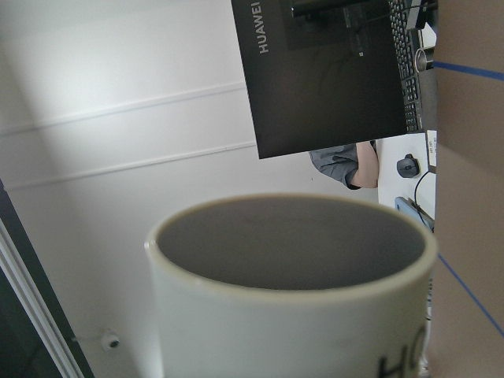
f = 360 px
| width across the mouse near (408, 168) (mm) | 70 |
